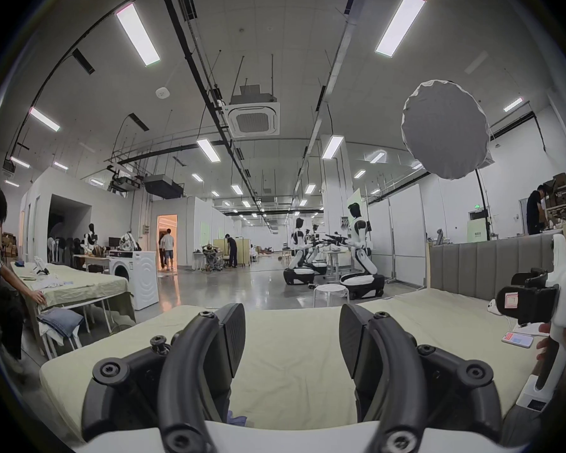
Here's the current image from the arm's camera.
Is the surface at x=248, y=380 nearer than 0.97 meters to the camera or not?
A: Yes
B: No
Answer: A
The surface at x=160, y=130: more than 3 meters from the lens or not?
A: No
B: Yes
Answer: B
How far away does the surface at x=288, y=201 sit from the point where this was shot?
A: 17.82 meters
B: 9.06 meters
Answer: B
what is distance of the surface at x=268, y=219 to the camera
A: 0.83 meters
B: 3.92 meters
C: 1.80 meters
D: 8.53 meters
Answer: D
Camera-to-surface at x=395, y=205 range?
A: 14.81 meters
B: 6.82 meters
C: 3.14 meters
D: 32.13 meters
Answer: C
Guess how far the surface at x=281, y=128 is from the lens.
A: 10.20 meters
B: 28.81 meters
C: 17.14 meters
D: 6.07 meters
Answer: D
How far is the surface at x=275, y=290 from where the picture was taken?
A: 10.23 meters
B: 6.13 meters
C: 3.67 meters
D: 2.20 meters
Answer: C
